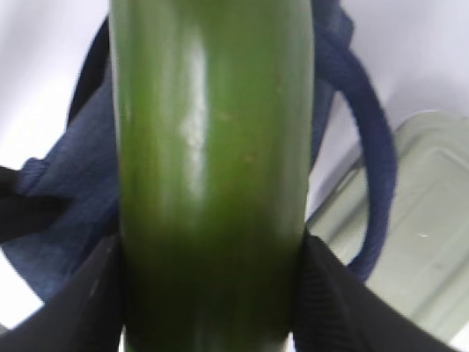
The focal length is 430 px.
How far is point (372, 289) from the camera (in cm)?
27.1
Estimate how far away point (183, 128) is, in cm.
8.5
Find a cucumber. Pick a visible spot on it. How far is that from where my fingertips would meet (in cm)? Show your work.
Where the fingertips would meet: at (209, 264), depth ≈ 12.1 cm
Cucumber: at (213, 53), depth ≈ 8.0 cm
Forward = object depth − fingertip depth = 8.0 − 12.1 = -4.1 cm
Right of the fingertips ≈ 0.1 cm
Down from the fingertips ≈ -4.8 cm
Distance = √(forward² + right² + down²) = √((-4.1)² + 0.1² + (-4.8)²) = 6.3 cm
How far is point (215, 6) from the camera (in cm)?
7.8
